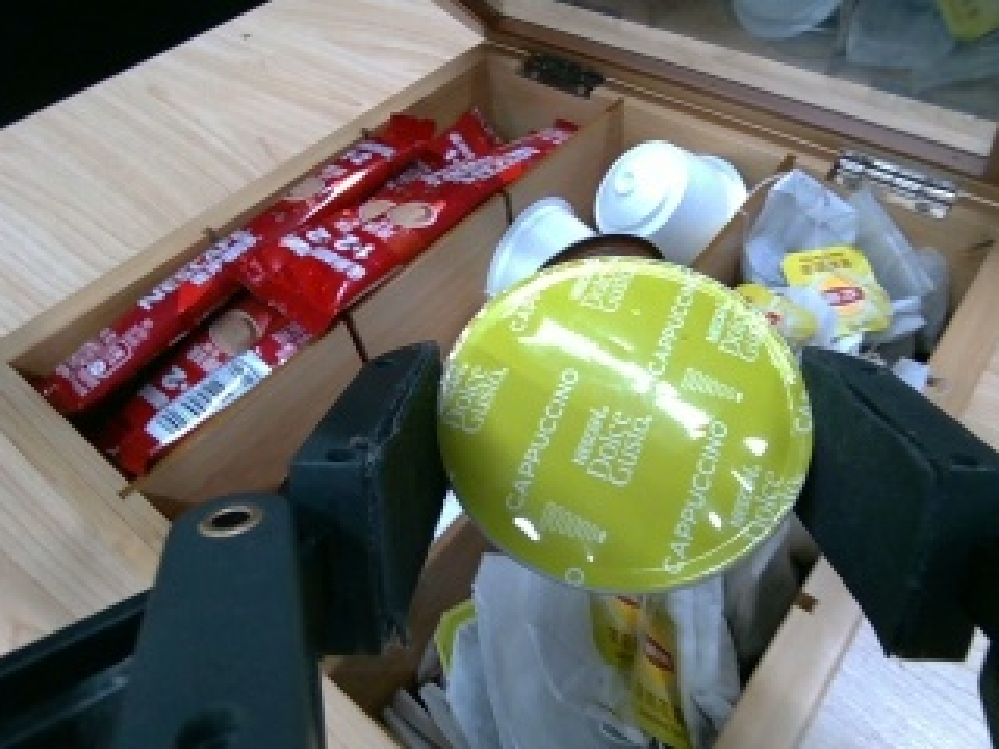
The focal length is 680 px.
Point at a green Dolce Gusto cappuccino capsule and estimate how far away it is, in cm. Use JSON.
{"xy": [622, 422], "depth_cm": 8.1}
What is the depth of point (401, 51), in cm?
43.9
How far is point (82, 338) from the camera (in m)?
0.199
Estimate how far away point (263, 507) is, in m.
0.066
